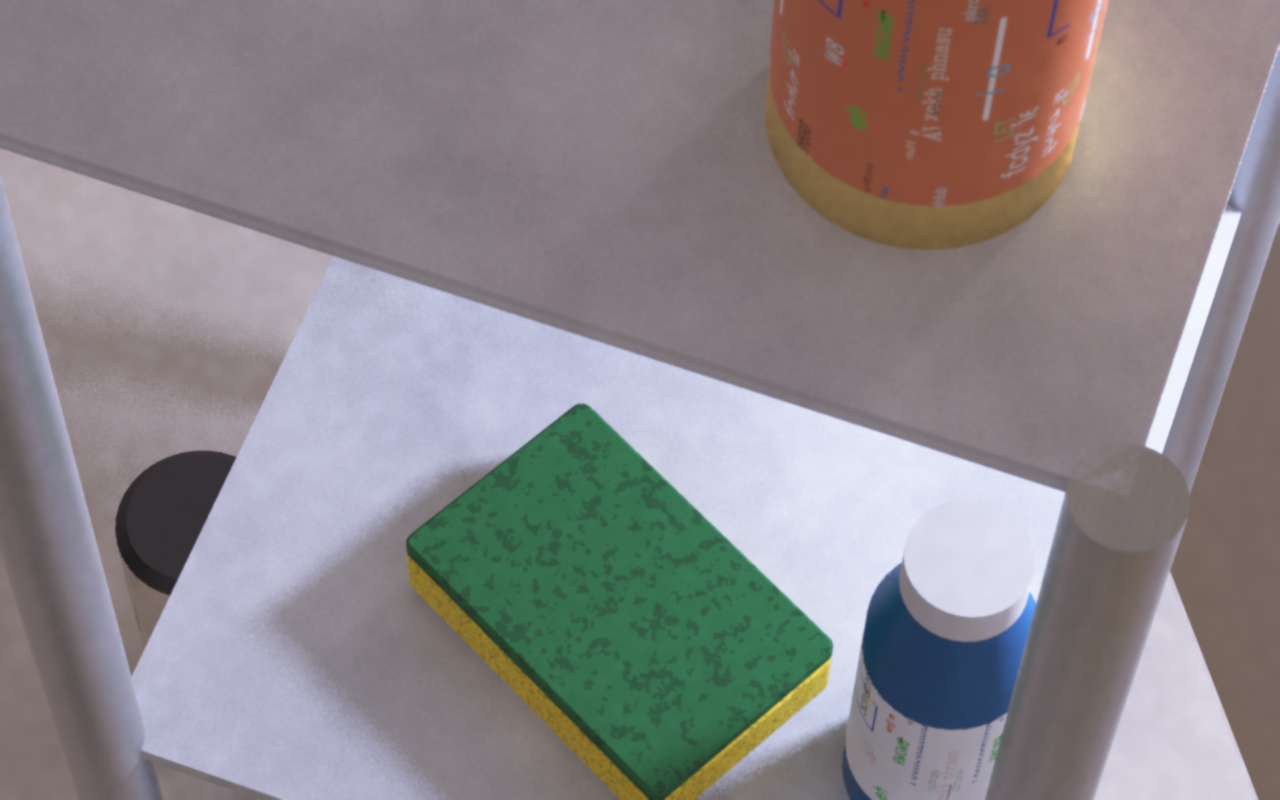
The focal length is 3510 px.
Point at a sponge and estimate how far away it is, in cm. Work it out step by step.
Location: (618, 611)
Endpoints: (486, 475), (754, 748)
Span in pixels = √((754 − 486)² + (748 − 475)²) = 383 px
True span ≈ 10.0 cm
Distance = focal length × true span ÷ span in pixels = 3510 × 10.0 ÷ 383 = 91.6 cm
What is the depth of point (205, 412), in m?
1.290
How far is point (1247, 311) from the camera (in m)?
1.045
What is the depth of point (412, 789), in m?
0.901
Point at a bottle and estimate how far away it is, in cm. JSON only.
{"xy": [940, 658], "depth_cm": 81.2}
